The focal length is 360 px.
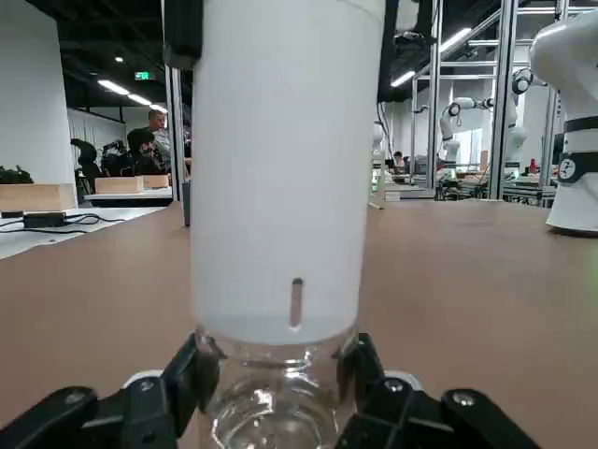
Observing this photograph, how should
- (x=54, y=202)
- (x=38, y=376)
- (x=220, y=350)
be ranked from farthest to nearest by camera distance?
(x=54, y=202) > (x=38, y=376) > (x=220, y=350)

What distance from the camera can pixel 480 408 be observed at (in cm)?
9.4

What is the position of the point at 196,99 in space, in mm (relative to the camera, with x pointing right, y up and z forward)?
(-32, 39, 110)

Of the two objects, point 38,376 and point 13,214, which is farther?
point 13,214

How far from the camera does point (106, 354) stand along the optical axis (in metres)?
0.256

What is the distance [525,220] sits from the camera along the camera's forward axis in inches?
33.28

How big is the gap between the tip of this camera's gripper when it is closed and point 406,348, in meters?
0.137

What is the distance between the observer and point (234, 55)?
0.323ft

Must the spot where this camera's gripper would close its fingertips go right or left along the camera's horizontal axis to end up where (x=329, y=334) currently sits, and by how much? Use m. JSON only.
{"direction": "right", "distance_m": 0.017}

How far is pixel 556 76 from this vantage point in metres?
0.654

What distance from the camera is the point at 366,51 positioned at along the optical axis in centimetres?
10.6

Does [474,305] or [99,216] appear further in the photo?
[99,216]

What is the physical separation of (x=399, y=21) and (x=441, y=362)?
0.667ft

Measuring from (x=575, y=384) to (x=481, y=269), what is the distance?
252 mm

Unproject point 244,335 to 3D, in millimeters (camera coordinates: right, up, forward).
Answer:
(-17, -32, 111)

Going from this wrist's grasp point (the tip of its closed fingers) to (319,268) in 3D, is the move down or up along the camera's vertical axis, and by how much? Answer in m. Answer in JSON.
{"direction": "up", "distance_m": 0.039}

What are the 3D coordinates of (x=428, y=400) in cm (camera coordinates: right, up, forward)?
(3.7, -5.0, 10.5)

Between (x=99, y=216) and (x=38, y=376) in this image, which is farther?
(x=99, y=216)

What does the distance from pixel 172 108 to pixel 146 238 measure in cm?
75.0

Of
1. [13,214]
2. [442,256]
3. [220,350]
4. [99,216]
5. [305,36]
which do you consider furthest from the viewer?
[13,214]

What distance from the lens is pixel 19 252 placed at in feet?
2.003

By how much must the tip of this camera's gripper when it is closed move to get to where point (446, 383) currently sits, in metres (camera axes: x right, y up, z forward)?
(0.096, -0.041, 0.060)

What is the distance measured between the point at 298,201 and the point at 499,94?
5.162ft

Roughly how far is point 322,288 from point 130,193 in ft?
7.451

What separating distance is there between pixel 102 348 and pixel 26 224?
82.0cm

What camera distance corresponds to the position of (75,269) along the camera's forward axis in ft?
1.573

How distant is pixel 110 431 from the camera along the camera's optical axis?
9.3 centimetres
